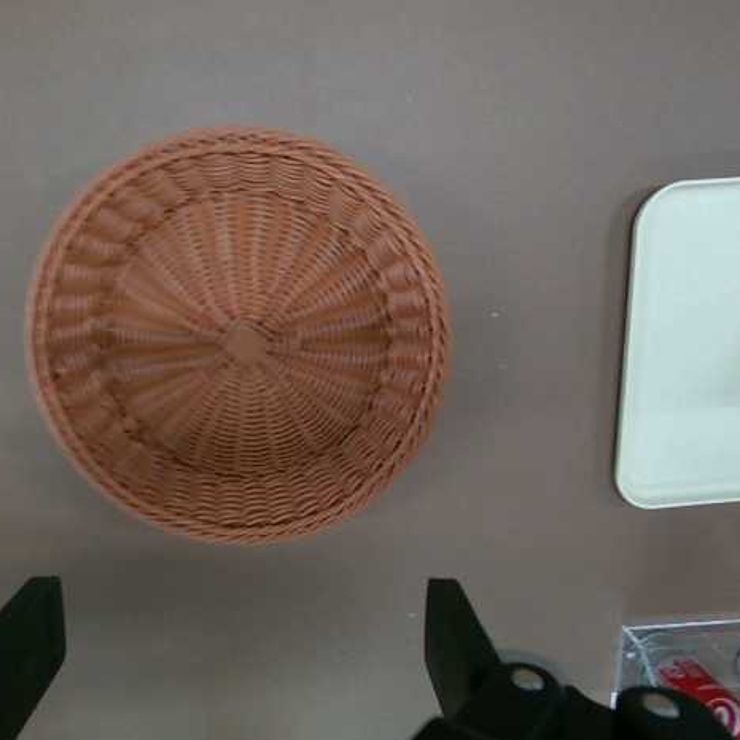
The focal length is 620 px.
Distance from the fingertips to the basket located at (239, 333): 324 millimeters.
